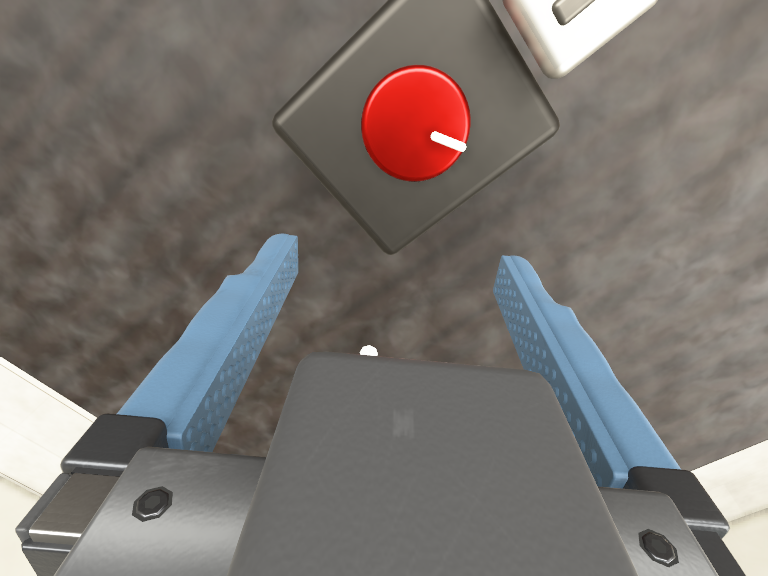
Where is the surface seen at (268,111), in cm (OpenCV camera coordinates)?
(-10.4, -15.9, 37.1)

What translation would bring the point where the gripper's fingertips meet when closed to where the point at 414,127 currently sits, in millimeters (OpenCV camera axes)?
(13, -86, 77)

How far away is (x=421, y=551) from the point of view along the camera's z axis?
31 millimetres

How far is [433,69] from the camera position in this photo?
0.758 ft

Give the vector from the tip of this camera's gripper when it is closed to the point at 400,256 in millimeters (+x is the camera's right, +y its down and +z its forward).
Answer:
(12, -24, 269)

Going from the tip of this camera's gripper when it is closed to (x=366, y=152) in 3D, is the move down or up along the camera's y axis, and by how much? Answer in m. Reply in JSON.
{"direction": "up", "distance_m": 0.074}

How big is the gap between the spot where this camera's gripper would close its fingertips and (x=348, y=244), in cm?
27.0

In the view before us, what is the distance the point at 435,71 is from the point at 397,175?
6.1cm

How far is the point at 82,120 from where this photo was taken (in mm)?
377

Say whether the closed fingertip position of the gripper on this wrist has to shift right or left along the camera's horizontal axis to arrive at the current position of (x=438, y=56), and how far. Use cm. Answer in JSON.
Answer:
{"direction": "right", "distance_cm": 2.5}

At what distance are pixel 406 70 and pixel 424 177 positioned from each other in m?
0.061

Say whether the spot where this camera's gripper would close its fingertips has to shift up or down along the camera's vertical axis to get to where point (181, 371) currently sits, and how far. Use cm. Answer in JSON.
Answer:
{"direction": "down", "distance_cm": 2.8}

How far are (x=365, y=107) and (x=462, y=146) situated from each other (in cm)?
6.1

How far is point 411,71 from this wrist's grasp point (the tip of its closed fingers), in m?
0.128

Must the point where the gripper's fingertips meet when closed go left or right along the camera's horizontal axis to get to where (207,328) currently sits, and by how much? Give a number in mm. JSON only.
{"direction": "left", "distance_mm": 50}

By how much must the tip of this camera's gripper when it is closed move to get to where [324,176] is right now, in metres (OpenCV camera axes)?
(-0.044, -0.062, 0.096)

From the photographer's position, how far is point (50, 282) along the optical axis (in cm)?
46.0

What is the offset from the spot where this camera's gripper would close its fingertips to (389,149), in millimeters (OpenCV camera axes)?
(-2, -75, 83)

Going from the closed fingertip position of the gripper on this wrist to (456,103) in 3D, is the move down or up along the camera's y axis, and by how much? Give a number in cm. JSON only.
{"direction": "up", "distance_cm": 9.7}

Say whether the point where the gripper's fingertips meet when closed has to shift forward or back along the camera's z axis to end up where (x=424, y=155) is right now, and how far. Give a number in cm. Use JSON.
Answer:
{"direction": "forward", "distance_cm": 8.4}
